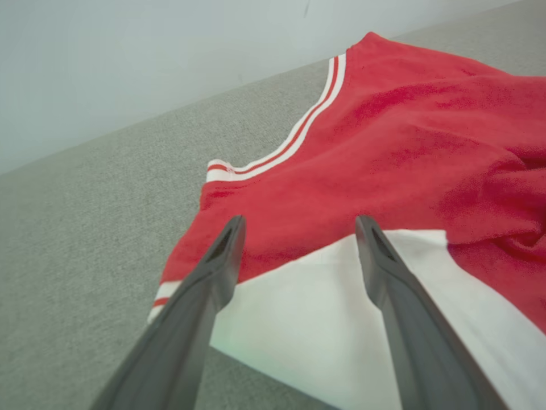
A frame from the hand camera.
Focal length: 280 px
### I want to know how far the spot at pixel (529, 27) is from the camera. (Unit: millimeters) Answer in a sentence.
The spot at pixel (529, 27) has a depth from the camera of 316 mm.

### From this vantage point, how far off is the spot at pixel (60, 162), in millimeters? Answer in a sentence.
Along the camera's viewing axis, the spot at pixel (60, 162) is 230 mm out.

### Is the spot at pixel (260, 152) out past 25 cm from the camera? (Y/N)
N

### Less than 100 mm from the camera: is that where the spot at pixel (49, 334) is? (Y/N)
N

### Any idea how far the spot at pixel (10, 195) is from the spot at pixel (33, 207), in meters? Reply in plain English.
Straight-line distance, the spot at pixel (10, 195) to the spot at pixel (33, 207): 0.03 m.

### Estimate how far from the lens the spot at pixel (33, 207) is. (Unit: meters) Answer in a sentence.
The spot at pixel (33, 207) is at a depth of 0.19 m.

